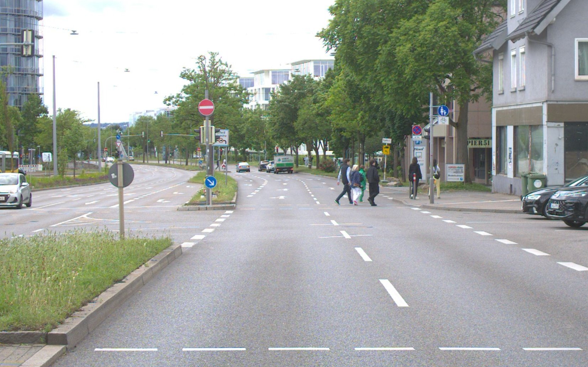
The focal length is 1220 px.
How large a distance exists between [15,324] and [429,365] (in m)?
3.39

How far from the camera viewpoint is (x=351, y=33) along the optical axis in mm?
62808

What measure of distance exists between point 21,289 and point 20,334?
1.43m

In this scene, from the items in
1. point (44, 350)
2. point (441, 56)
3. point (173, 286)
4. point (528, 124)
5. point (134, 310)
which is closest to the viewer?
point (44, 350)

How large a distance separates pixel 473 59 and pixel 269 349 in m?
49.3

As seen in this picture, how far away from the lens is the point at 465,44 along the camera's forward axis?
61.6 meters

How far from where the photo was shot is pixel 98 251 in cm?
1687

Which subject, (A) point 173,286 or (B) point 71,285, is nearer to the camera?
(B) point 71,285

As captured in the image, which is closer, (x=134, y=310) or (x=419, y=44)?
(x=134, y=310)

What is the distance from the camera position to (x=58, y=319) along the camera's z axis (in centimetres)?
1027

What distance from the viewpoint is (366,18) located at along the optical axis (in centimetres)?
6094

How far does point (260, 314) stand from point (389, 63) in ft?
159

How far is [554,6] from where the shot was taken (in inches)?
1770

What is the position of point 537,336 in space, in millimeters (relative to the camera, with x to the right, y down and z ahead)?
(2214, 1389, 11091)

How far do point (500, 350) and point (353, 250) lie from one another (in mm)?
11287

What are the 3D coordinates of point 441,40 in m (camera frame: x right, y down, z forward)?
(6.98, -6.73, 57.71)

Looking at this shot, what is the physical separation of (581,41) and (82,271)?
32481 millimetres

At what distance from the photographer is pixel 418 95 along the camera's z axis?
202 ft

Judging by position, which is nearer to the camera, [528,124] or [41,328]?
[41,328]

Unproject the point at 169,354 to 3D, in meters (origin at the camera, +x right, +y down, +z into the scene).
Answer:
(-1.00, 1.36, 9.77)

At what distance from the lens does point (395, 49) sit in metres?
60.0

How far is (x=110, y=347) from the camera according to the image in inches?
400

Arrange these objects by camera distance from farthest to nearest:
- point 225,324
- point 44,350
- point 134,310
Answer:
1. point 134,310
2. point 225,324
3. point 44,350
